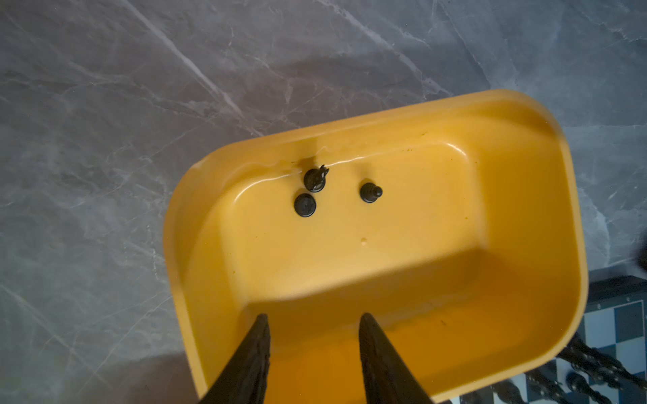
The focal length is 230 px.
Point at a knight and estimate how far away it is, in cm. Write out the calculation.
Pixel: (316, 178)
Endpoints: (311, 191), (317, 168)
Apparent size = √((317 - 311)² + (191 - 168)²) = 24 px
Real size ≈ 1.8 cm
Distance from the camera = focal length × real size / apparent size = 230 × 1.8 / 24 = 17.2 cm
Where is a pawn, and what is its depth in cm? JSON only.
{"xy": [370, 192], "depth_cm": 18.5}
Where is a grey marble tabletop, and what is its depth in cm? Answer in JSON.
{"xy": [104, 104], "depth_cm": 17.2}
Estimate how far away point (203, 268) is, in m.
0.14
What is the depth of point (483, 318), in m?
0.18
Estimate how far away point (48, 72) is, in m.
0.17
